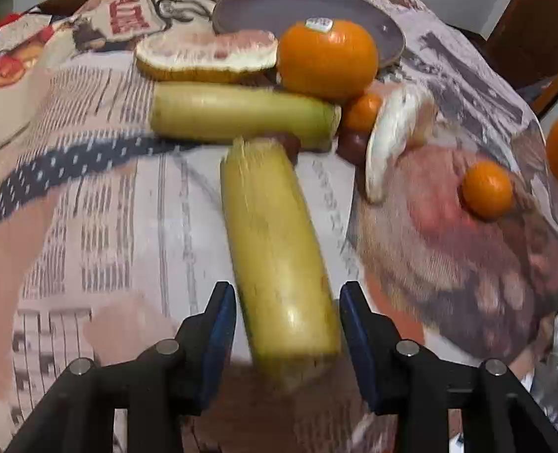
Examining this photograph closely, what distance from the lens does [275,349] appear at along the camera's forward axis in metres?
0.100

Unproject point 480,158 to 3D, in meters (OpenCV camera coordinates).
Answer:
(0.162, -0.054, 0.203)

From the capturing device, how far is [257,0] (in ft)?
0.885

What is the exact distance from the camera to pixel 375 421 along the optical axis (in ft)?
0.398

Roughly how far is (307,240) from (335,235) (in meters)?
0.036

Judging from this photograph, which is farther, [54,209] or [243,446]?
[54,209]

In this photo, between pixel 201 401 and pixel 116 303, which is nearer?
pixel 201 401

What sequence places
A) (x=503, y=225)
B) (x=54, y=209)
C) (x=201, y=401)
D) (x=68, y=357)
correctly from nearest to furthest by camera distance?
(x=201, y=401) < (x=68, y=357) < (x=54, y=209) < (x=503, y=225)

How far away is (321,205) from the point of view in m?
0.160

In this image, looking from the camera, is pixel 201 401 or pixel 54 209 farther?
pixel 54 209

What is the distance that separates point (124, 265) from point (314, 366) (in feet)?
0.317

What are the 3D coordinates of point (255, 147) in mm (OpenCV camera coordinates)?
(-11, -37, 139)

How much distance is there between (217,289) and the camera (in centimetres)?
11.3

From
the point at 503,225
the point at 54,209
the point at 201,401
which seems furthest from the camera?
the point at 503,225

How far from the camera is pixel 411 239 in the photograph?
15.7 centimetres

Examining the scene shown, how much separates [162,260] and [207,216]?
3.1cm

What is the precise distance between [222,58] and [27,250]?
0.178 meters

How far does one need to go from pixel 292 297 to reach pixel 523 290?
0.514 feet

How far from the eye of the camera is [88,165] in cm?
15.3

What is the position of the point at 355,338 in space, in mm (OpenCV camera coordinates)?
(24, 36, 92)

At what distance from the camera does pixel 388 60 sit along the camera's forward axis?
0.228 metres

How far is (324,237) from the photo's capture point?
0.151m

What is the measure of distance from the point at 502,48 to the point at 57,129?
2.509 meters
